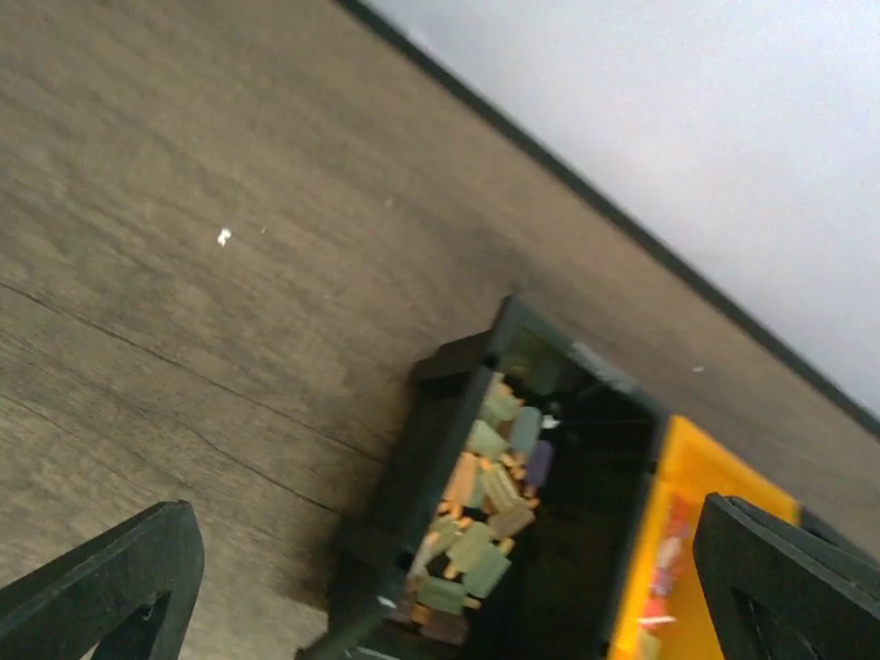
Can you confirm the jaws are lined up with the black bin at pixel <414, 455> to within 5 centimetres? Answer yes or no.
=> No
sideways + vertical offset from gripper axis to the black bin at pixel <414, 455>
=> 16 millimetres left and 89 millimetres down
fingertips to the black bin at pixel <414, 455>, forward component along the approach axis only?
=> 137 millimetres
